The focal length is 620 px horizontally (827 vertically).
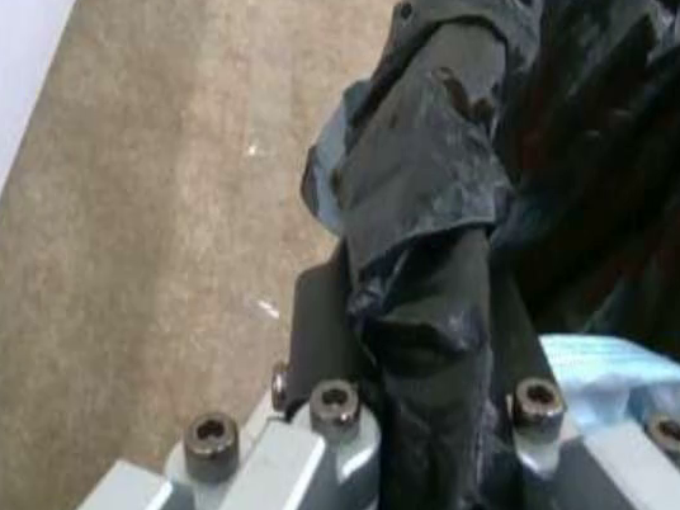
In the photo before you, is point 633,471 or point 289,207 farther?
point 289,207

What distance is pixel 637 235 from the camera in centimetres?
19.5

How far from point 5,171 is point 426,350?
0.504m

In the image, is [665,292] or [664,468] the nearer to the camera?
[664,468]

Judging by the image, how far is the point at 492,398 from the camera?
97 mm

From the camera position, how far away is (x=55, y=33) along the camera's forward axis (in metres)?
0.592

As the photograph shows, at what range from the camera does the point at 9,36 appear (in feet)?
1.527

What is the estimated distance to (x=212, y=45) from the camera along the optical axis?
2.276 feet

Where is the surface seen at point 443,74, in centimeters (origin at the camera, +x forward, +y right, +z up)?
(11.4, 1.9, 2.5)

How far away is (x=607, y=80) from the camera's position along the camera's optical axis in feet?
0.507

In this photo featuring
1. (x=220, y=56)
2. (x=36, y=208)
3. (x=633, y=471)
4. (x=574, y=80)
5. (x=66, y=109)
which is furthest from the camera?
(x=220, y=56)

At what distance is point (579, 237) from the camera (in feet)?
0.625

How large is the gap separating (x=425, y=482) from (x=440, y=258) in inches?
1.07

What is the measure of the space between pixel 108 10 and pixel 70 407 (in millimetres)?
362

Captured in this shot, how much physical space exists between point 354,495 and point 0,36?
0.458 meters

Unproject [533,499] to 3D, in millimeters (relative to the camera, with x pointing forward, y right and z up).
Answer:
(93, 29, -28)

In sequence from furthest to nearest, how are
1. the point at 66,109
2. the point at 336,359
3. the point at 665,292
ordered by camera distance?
the point at 66,109, the point at 665,292, the point at 336,359

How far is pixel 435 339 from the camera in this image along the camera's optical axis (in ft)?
0.314

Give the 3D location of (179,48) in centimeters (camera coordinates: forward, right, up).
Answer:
(67.5, -17.5, 16.9)

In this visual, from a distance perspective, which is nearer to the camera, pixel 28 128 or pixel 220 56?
pixel 28 128

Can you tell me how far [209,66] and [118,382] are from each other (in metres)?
0.309

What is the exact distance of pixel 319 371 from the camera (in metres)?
0.104

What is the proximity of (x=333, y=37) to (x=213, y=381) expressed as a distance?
40.3 cm
